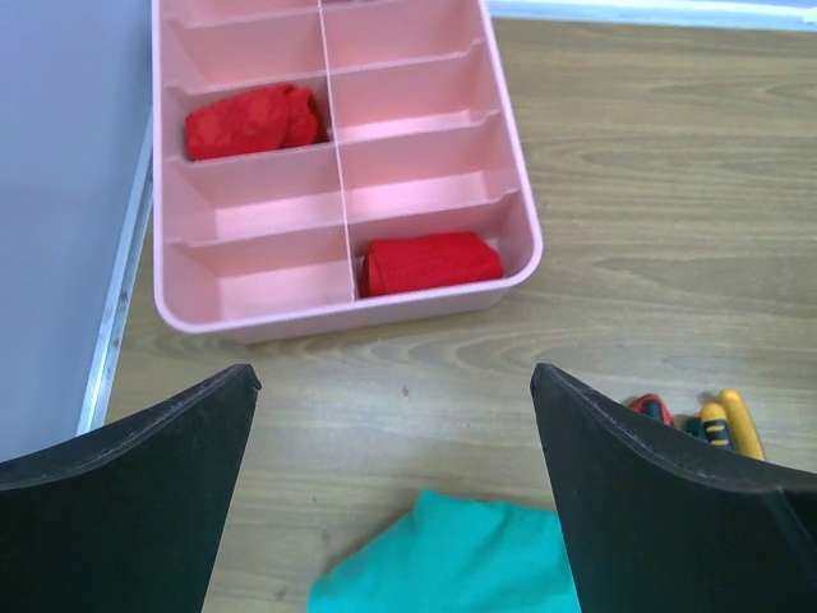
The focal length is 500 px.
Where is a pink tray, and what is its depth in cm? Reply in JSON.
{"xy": [262, 235], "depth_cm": 33.0}
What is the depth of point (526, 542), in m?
0.307
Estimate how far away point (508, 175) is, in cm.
33.5
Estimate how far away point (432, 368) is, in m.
0.369
